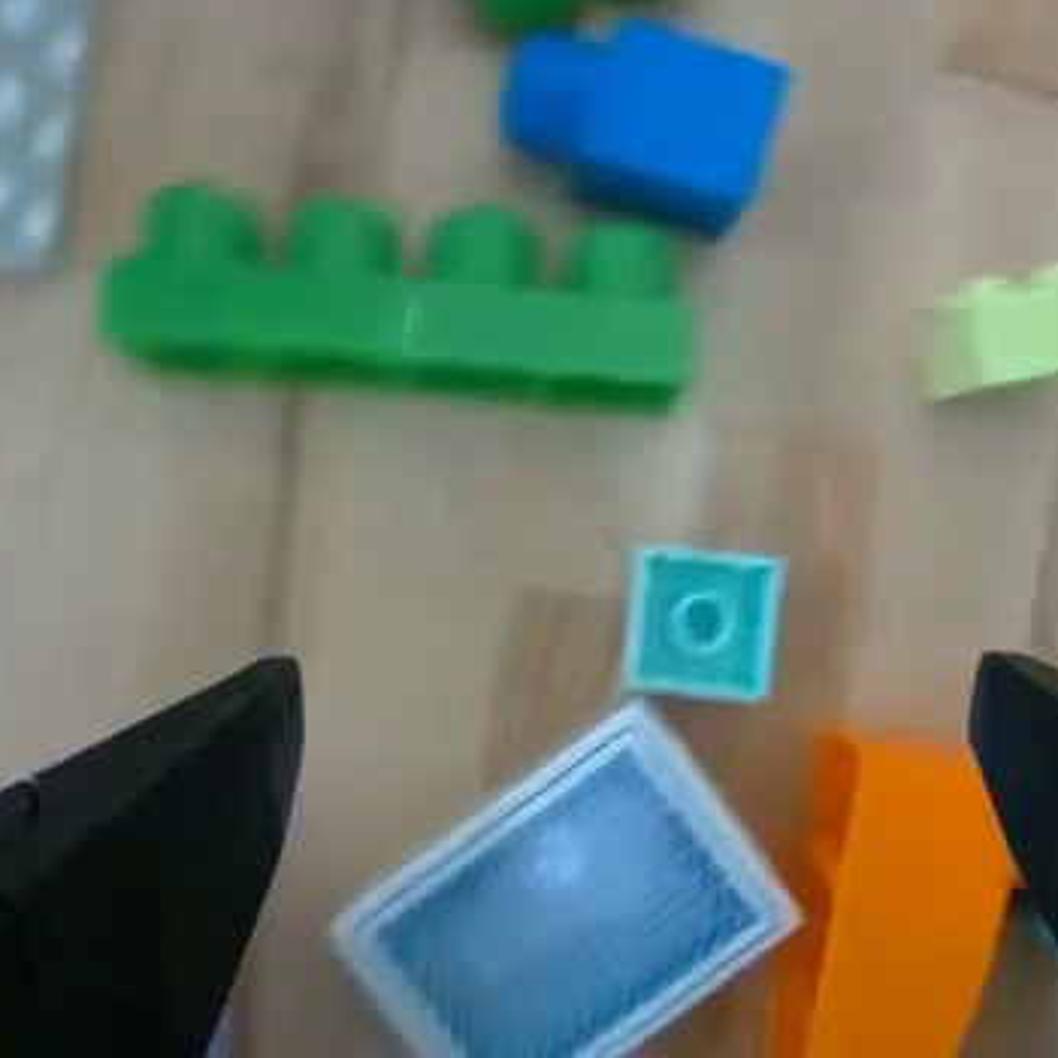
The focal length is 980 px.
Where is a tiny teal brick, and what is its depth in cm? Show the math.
Pixel: (702, 624)
Opposite edges: (628, 617), (775, 630)
Apparent span = √((775 - 628)² + (630 - 617)²) = 148 px
Actual span ≈ 3.3 cm
Distance from the camera = focal length · actual span / apparent span = 980 · 3.3 / 148 = 21.9 cm
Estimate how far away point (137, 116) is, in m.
0.236
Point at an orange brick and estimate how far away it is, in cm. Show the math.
Pixel: (896, 863)
Opposite edges: (796, 888), (1004, 924)
Apparent span = √((1004 - 796)² + (924 - 888)²) = 211 px
Actual span ≈ 4.5 cm
Distance from the camera = focal length · actual span / apparent span = 980 · 4.5 / 211 = 20.9 cm
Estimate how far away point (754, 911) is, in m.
0.223
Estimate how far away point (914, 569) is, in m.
0.242
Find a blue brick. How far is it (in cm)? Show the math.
Pixel: (636, 116)
Opposite edges: (505, 75), (768, 156)
Apparent span = √((768 - 505)² + (156 - 75)²) = 275 px
Actual span ≈ 6.0 cm
Distance from the camera = focal length · actual span / apparent span = 980 · 6.0 / 275 = 21.4 cm
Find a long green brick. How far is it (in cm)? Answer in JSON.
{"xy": [397, 303], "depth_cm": 20.7}
